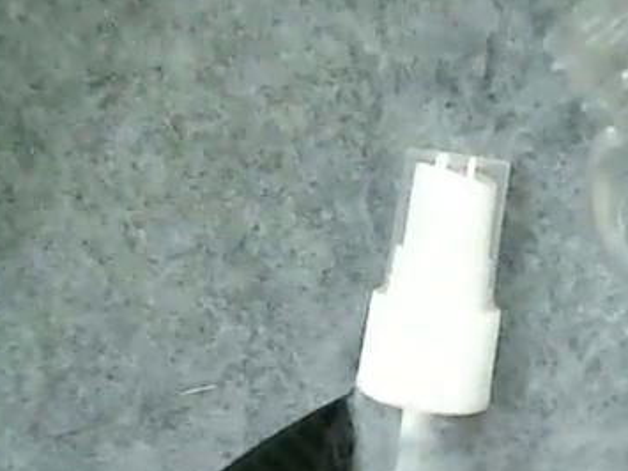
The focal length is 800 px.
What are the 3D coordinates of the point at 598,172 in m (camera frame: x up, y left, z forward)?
(0.011, -0.049, 0.133)

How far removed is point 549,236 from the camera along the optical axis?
13.7 cm

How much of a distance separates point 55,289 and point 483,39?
0.097m

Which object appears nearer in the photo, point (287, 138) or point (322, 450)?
point (322, 450)

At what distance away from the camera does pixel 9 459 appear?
176mm

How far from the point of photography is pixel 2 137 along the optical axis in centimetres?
16.6

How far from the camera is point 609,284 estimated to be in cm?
13.5

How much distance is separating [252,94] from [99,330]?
0.057 m

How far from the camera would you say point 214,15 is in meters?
0.150

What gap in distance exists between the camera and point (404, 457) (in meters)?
0.150

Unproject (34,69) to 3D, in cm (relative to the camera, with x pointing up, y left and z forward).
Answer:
(3.1, 5.3, 16.2)

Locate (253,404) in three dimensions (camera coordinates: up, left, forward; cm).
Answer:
(-3.3, 1.2, 15.8)

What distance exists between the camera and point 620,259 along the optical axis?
0.439ft

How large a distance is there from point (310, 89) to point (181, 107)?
0.025 meters

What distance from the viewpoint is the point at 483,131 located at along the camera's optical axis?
13.8 centimetres

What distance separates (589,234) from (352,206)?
1.68 inches

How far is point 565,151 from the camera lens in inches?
5.29

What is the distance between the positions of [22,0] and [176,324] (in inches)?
2.64

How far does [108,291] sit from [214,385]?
0.092 ft

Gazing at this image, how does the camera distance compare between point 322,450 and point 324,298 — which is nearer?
point 322,450

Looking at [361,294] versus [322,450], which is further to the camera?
[361,294]
